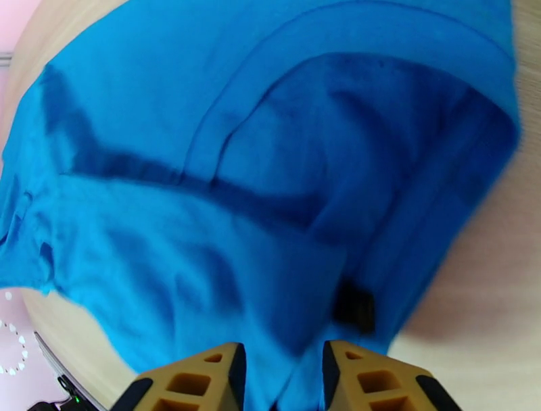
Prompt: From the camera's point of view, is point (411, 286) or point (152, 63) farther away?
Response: Point (152, 63).

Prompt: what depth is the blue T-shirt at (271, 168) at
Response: Approximately 0.100 metres.

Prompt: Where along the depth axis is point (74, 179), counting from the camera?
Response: Approximately 0.128 metres.

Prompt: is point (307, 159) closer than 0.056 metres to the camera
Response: No.

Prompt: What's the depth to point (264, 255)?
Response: Approximately 0.099 metres.

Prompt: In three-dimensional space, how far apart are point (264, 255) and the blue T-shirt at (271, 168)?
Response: Approximately 0.031 metres.

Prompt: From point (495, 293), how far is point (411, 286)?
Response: Approximately 0.035 metres.

